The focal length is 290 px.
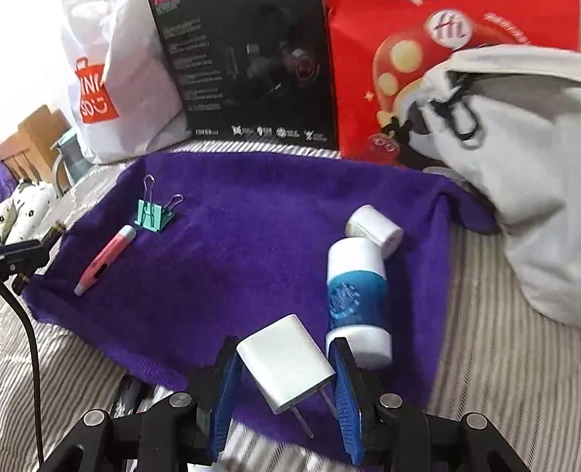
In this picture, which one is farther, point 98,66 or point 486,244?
point 98,66

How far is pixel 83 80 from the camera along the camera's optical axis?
0.276 meters

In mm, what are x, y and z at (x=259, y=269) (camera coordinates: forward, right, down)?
(217, -23, 25)

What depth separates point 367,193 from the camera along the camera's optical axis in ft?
0.776

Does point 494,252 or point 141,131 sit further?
point 141,131

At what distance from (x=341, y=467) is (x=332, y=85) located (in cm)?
31.2

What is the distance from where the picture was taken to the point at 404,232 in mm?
217

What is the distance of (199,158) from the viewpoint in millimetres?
291

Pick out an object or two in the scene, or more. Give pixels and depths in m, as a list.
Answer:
- pink pen-shaped stick (105, 265): 0.242 m
- white two-pronged plug adapter (286, 363): 0.096 m
- white-and-blue bottle (356, 301): 0.149 m

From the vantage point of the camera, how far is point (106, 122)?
0.324 meters

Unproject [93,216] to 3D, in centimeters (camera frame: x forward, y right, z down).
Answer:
(26.0, -20.9, -2.7)

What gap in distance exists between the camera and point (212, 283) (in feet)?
0.707

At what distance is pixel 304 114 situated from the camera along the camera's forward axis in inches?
11.93

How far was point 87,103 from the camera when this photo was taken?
0.300 m

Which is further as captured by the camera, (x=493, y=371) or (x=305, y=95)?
(x=305, y=95)

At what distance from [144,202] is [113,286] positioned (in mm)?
91

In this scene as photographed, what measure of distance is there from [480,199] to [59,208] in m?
0.560

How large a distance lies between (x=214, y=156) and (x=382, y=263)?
7.89 inches
